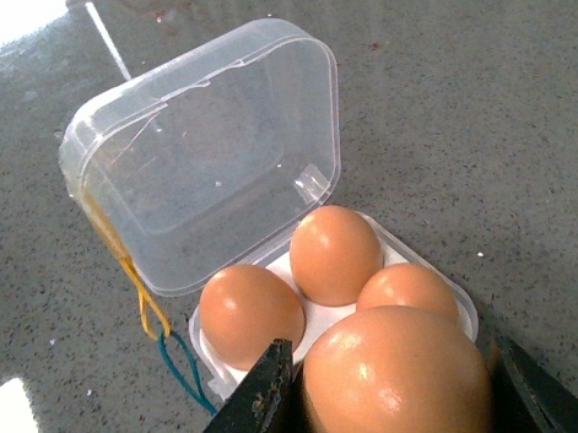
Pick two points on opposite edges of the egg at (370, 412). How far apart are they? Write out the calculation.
Real size: about 3.5 cm
Opposite edges: (298, 412), (491, 412)
Apparent size = 491 - 298 = 193 px
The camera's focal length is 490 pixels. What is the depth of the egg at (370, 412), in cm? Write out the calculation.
Depth = focal length * real size / apparent size = 490 * 3.5 / 193 = 8.9 cm
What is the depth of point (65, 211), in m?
0.333
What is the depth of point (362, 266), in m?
0.209
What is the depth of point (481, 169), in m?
0.303
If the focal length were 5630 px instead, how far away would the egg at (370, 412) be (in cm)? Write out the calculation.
Depth = focal length * real size / apparent size = 5630 * 3.5 / 193 = 102.1 cm
